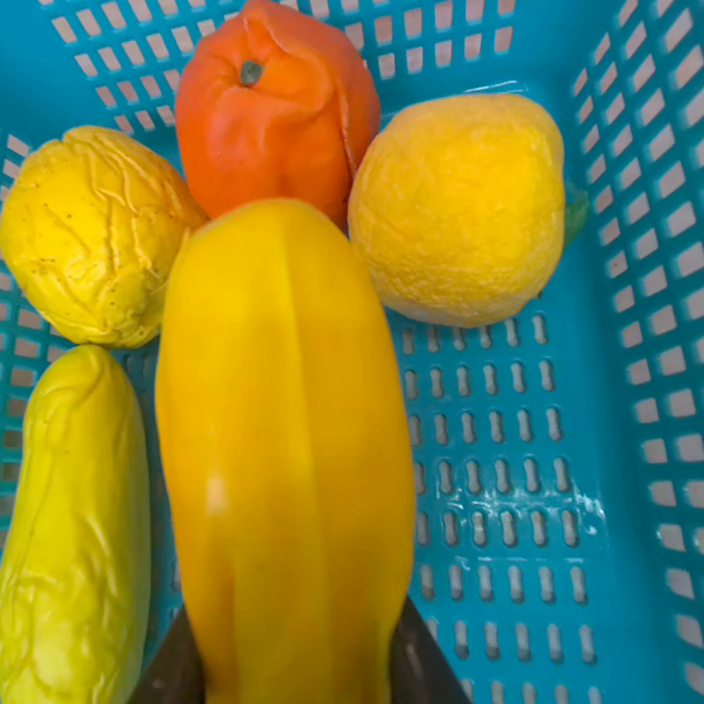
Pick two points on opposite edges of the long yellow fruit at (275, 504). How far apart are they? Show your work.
Real size ≈ 4.1 cm
Edge pixels: (173, 519), (411, 486)
Size in the image = sqrt((411 - 173)^2 + (519 - 486)^2) = 240 px
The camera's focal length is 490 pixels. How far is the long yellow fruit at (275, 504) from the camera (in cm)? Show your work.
Depth = focal length * real size / size in the image = 490 * 4.1 / 240 = 8.4 cm
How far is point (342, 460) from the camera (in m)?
0.081
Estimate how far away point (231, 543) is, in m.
0.077
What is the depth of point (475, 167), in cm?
12.2
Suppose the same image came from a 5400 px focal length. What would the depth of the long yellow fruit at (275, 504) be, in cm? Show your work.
Depth = focal length * real size / size in the image = 5400 * 4.1 / 240 = 92.2 cm
